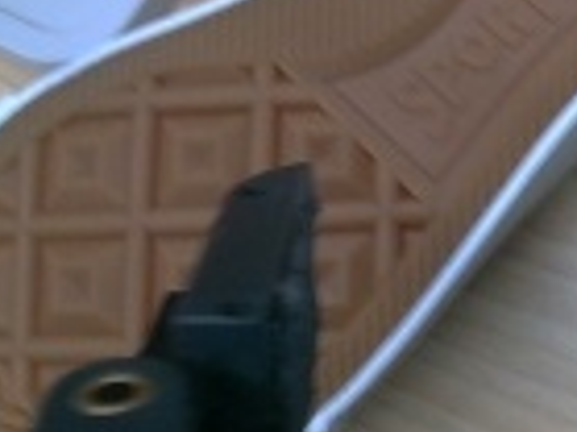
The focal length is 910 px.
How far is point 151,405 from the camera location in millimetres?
70

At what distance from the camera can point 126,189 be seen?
0.590 feet

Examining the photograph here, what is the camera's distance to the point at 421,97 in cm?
17.1

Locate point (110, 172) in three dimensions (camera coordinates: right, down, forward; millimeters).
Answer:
(-34, -9, 181)

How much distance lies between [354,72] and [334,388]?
6.0 centimetres

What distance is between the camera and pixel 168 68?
18.0 cm

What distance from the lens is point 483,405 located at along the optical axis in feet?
0.678

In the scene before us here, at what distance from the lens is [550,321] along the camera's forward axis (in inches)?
8.25

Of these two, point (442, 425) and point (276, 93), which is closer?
point (276, 93)

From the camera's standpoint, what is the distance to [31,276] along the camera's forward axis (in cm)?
18.4

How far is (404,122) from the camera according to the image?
17.1 cm

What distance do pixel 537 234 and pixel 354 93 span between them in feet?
0.232

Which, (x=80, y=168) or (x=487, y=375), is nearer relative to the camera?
(x=80, y=168)

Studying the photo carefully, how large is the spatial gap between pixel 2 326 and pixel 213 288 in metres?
0.118

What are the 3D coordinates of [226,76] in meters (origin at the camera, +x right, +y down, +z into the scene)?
(-0.012, -0.027, 0.178)

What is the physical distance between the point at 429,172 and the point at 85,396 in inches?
4.22

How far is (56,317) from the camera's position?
0.182m

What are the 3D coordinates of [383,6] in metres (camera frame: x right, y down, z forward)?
(0.019, -0.041, 0.174)

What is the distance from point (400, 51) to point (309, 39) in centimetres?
1.8
